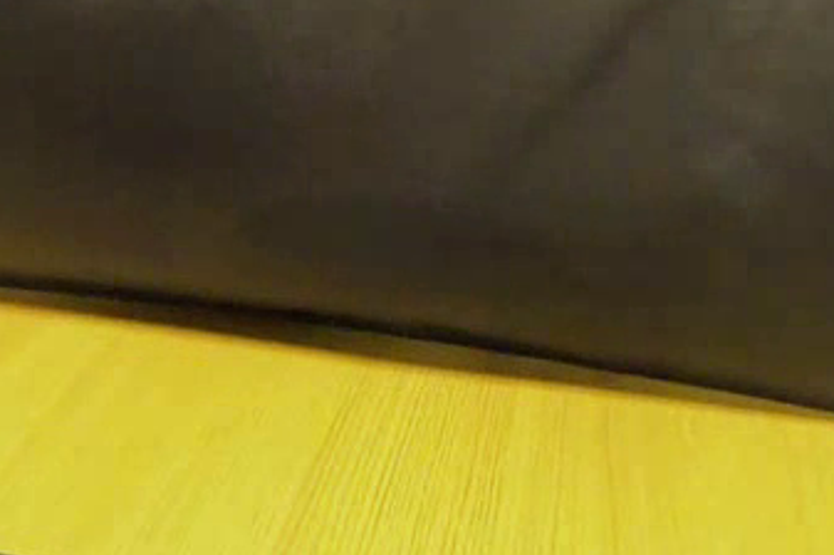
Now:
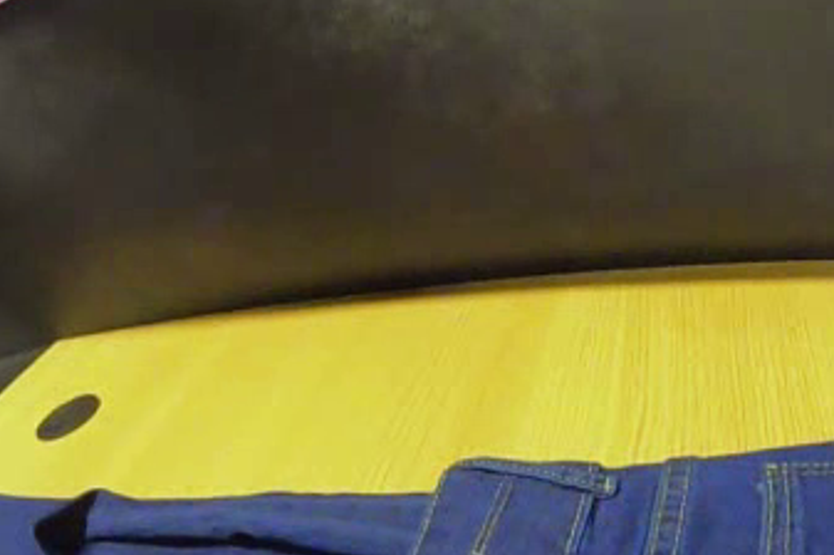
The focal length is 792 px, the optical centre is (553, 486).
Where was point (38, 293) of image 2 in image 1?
out of view
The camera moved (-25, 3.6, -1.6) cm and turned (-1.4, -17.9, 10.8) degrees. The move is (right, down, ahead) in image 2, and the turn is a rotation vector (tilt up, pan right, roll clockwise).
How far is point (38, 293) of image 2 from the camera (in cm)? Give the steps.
In image 1: out of view, so can't triangulate
Depth by eye ≈ 53.4 cm
